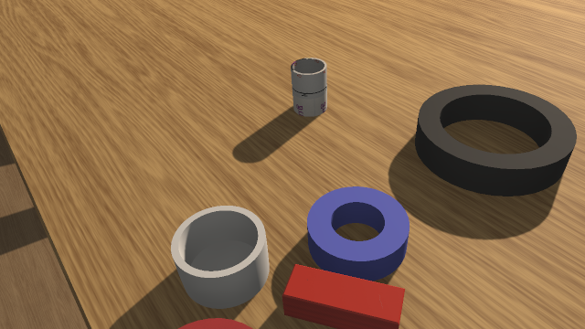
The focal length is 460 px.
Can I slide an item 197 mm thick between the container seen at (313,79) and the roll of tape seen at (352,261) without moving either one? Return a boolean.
False
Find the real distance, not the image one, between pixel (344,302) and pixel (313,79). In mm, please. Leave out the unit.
199
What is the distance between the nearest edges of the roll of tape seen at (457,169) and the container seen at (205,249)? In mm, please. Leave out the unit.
136
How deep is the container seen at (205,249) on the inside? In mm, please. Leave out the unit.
26
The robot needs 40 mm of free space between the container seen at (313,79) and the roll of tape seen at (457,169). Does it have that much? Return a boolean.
True
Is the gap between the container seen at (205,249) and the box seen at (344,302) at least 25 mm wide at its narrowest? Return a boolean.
False
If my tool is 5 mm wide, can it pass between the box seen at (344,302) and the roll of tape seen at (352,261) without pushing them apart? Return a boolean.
True
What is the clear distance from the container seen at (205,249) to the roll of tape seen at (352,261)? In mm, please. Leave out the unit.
25
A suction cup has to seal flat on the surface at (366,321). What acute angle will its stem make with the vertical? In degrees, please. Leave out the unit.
89
